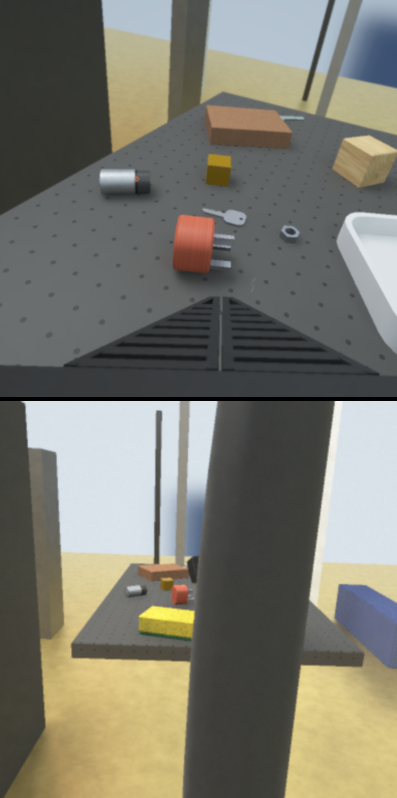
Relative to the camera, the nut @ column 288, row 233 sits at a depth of 310 mm.
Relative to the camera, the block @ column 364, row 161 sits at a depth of 381 mm.
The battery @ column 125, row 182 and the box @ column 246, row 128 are 213 mm apart.
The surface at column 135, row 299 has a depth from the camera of 238 mm.
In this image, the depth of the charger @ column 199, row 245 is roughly 237 mm.
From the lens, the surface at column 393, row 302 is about 220 mm away.
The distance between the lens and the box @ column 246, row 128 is 455 mm.
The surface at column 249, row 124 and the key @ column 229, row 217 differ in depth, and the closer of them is the key @ column 229, row 217.
